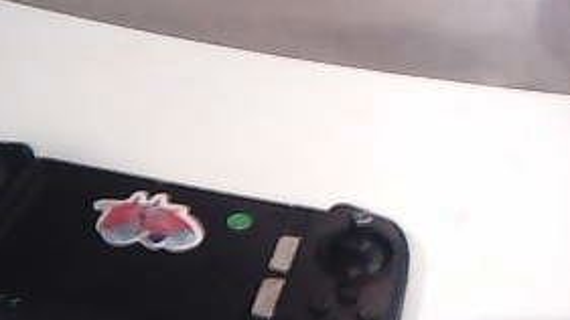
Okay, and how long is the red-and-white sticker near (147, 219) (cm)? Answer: approx. 4 cm
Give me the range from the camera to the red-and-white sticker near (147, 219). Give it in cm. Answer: approx. 39 cm
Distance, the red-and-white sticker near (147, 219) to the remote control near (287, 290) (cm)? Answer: approx. 8 cm
